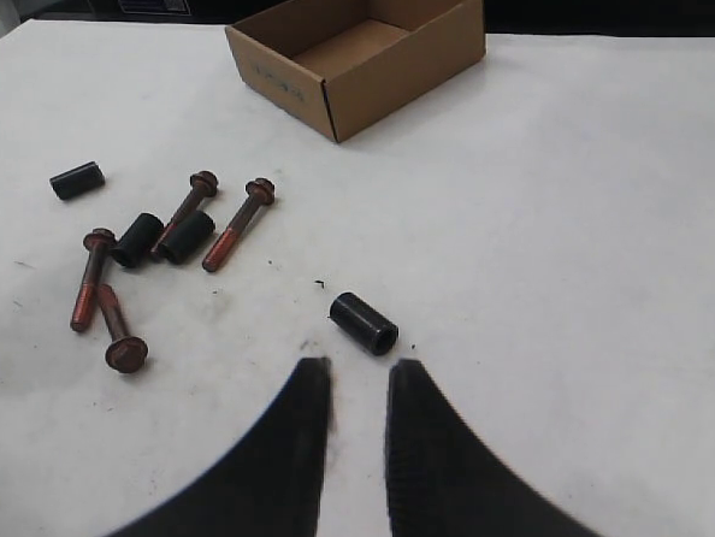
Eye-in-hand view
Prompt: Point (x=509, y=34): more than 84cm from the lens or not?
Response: Nope.

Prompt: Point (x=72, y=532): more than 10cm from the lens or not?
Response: Yep.

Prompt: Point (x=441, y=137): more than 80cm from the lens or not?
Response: Nope.

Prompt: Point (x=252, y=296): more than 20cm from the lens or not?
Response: Yep.

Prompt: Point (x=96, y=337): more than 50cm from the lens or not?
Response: Nope.

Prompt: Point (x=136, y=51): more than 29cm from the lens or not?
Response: Yep.

